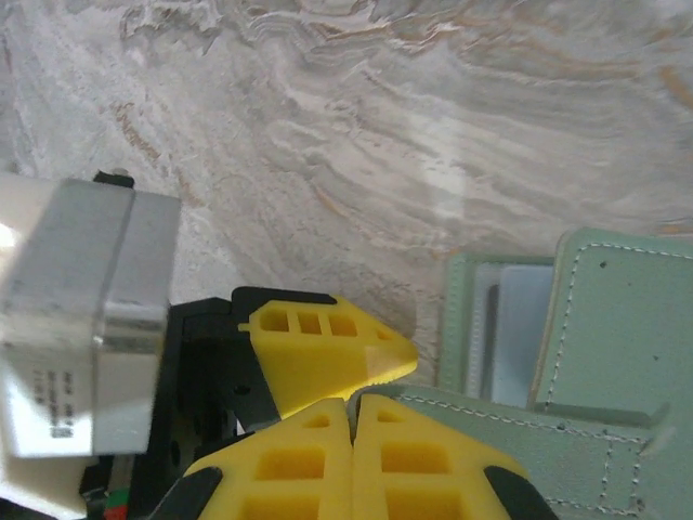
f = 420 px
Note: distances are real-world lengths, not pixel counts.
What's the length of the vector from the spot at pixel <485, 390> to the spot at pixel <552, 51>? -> 12.2 centimetres.
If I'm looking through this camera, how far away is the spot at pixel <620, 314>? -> 9.7 centimetres.
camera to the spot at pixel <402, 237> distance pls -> 17.4 centimetres.
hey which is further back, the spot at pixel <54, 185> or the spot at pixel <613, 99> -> The spot at pixel <613, 99>.
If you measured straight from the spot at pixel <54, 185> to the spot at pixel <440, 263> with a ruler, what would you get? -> 12.6 centimetres.
